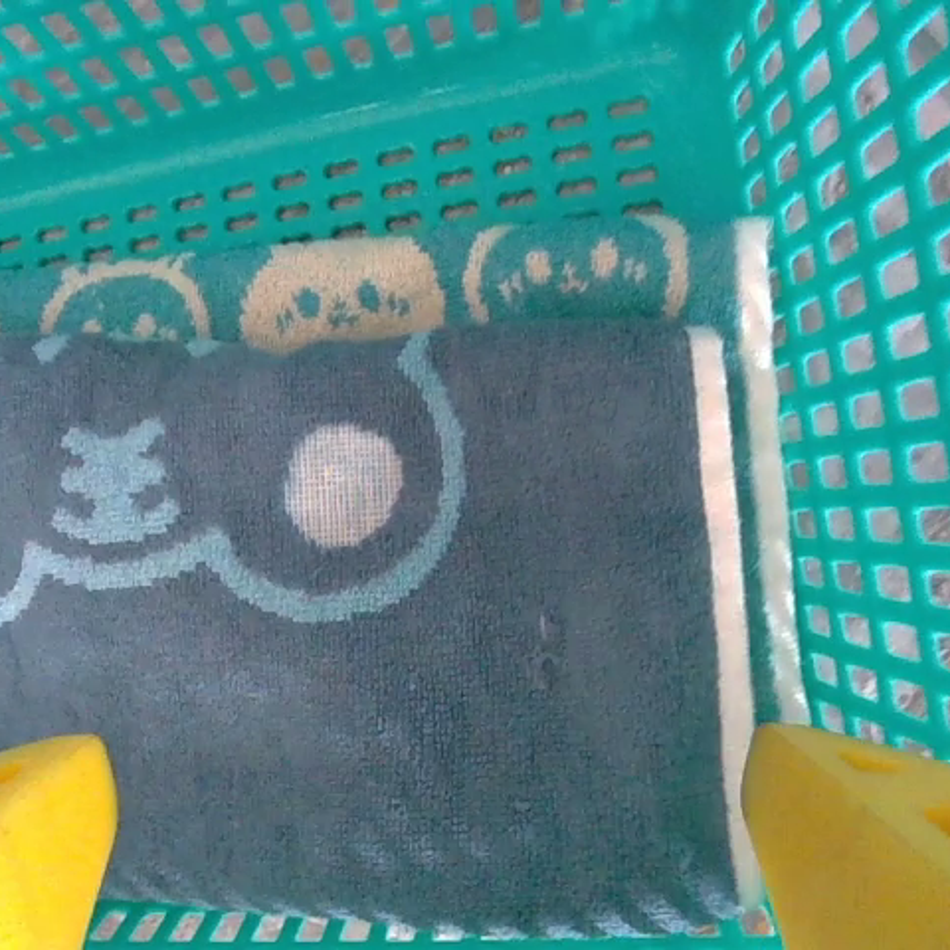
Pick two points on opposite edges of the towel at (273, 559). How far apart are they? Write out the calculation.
Physical size ≈ 12.1 cm
Opposite edges: (273, 355), (273, 909)
Size in the image = 909 − 355 = 554 px
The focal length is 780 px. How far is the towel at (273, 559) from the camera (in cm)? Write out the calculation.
Depth = focal length × physical size / size in the image = 780 × 12.1 / 554 = 17.0 cm
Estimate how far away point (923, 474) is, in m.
0.129
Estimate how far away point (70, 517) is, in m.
0.175
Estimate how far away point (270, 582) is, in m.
0.168
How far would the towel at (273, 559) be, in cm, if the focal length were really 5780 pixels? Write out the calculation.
Depth = focal length × physical size / size in the image = 5780 × 12.1 / 554 = 126.2 cm
